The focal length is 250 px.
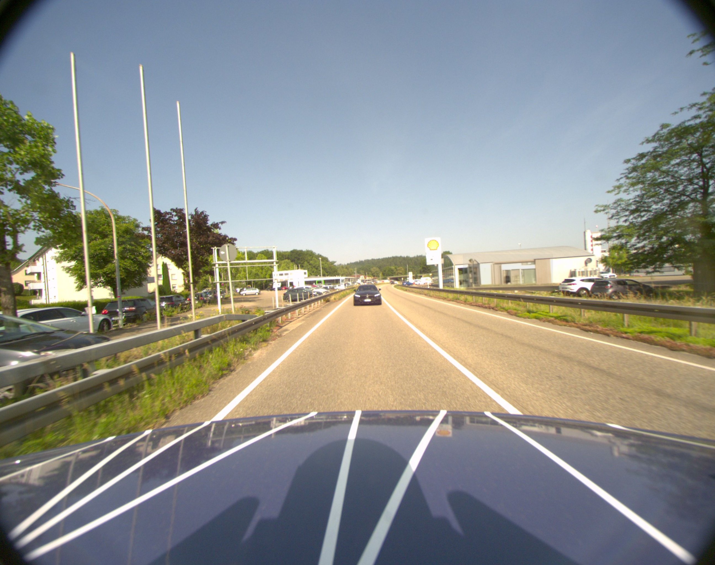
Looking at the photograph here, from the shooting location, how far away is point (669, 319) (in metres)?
5.46

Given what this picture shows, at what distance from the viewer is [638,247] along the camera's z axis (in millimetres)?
20450

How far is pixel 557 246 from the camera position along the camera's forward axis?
44.8m

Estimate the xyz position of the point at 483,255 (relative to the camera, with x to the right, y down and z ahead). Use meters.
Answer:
(21.94, -5.19, 44.13)

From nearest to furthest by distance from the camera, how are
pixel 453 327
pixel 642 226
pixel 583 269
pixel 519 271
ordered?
pixel 453 327
pixel 642 226
pixel 519 271
pixel 583 269

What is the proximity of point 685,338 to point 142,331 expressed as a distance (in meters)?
17.9

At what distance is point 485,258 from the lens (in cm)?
4289

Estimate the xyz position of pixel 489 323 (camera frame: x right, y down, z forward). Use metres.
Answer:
(5.00, 1.44, 9.62)

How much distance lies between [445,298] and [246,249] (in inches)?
611

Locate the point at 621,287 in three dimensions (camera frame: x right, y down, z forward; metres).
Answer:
(18.97, 0.14, 18.13)

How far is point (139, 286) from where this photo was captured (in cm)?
3421

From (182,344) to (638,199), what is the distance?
30.0 meters

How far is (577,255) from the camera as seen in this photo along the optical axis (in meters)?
39.6

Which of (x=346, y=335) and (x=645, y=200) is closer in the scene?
(x=346, y=335)

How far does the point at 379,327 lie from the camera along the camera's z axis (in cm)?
935

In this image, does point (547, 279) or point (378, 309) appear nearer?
point (378, 309)

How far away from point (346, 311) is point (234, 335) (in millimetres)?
9405

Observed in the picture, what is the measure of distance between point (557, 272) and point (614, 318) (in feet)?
135

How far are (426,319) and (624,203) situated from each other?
19.9 meters

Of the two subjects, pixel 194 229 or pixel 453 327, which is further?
pixel 194 229

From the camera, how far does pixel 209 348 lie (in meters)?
4.69

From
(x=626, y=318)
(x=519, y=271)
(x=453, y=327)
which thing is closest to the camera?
(x=626, y=318)

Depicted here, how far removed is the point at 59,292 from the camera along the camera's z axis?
34400 millimetres
